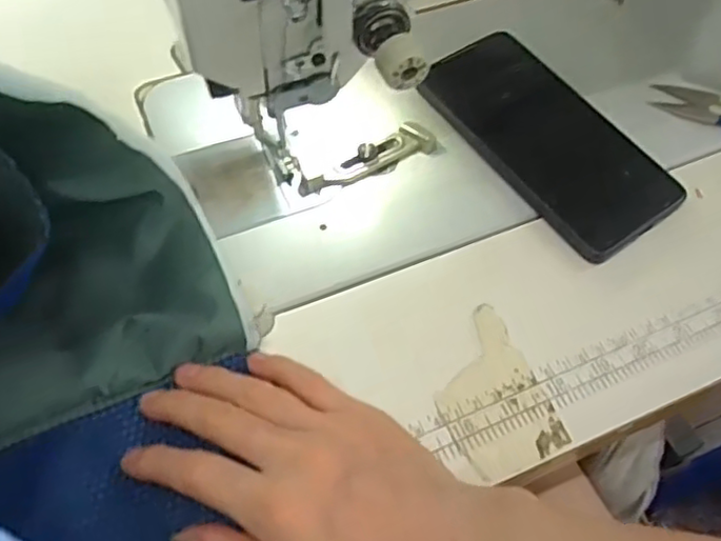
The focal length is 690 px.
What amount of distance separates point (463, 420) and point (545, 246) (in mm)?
109

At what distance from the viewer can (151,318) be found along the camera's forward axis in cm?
33.8

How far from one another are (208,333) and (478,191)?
0.171m

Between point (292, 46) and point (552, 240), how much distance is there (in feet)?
0.567

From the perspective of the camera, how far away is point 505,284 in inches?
14.07

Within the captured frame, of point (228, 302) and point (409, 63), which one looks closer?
point (409, 63)

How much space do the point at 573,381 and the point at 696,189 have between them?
0.144 m

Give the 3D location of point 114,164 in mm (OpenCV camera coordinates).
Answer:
(-114, -49, 327)

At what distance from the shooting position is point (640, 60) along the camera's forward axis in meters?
0.433

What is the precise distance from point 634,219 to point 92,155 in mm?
282

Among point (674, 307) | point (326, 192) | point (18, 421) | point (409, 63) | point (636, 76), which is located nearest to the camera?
point (409, 63)

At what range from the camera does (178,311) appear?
13.33 inches

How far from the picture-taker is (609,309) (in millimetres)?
355

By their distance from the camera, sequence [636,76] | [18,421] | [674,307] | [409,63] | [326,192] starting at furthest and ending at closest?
1. [636,76]
2. [326,192]
3. [674,307]
4. [18,421]
5. [409,63]

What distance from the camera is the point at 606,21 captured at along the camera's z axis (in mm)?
463

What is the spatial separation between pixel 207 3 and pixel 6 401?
0.640 ft

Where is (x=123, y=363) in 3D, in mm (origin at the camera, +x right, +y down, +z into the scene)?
(-110, 44, 329)

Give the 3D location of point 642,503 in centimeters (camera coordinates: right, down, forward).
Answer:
(21.8, 18.0, 52.0)

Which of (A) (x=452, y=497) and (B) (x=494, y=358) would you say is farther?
(B) (x=494, y=358)

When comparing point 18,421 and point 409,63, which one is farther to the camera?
point 18,421

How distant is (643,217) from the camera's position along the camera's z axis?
14.74 inches

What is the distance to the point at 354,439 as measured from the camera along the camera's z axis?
28.6cm

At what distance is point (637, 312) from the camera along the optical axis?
35.5 centimetres
